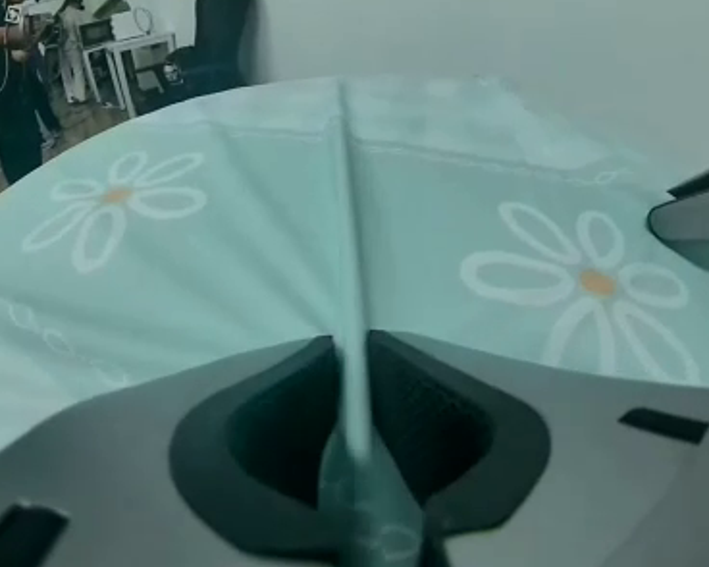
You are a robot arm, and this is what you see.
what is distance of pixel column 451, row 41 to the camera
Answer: 0.633 m.
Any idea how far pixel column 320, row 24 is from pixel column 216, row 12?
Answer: 0.674 m.
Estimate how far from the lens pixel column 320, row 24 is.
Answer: 0.836 m.
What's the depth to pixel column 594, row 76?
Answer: 0.477 m.
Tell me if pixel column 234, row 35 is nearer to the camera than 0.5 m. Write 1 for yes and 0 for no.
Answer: 0
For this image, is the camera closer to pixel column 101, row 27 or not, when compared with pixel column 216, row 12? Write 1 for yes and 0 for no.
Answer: 0
